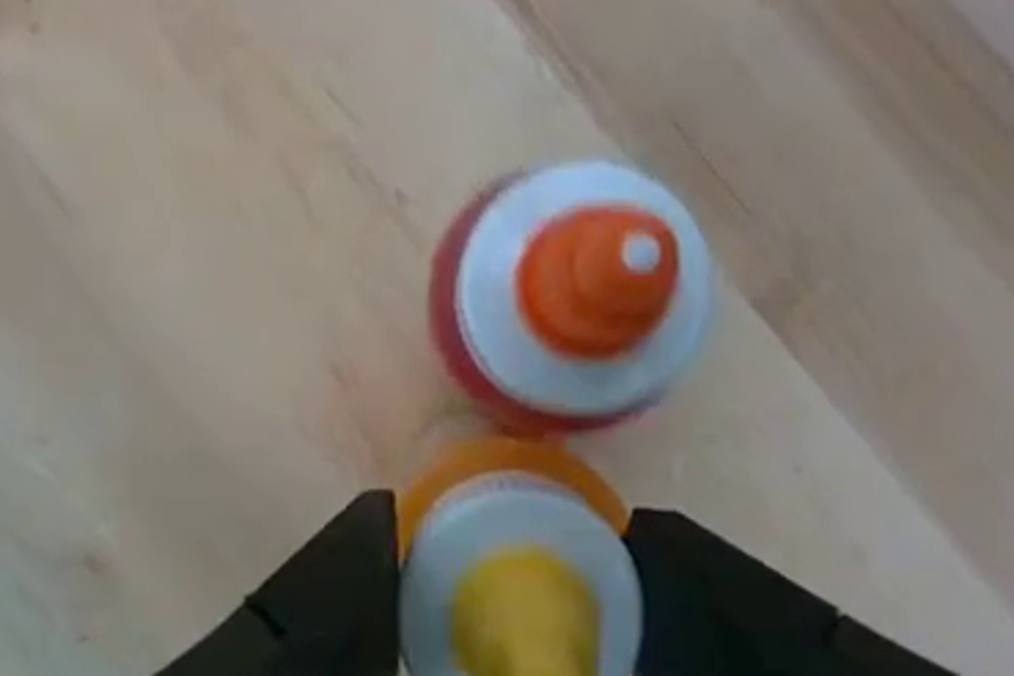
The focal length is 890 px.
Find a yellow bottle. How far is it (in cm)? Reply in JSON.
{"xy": [523, 589], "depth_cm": 8.6}
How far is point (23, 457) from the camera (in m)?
0.19
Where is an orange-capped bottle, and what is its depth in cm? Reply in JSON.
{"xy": [572, 287], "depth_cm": 8.4}
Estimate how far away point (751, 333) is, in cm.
18.9
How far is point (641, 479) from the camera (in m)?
0.19
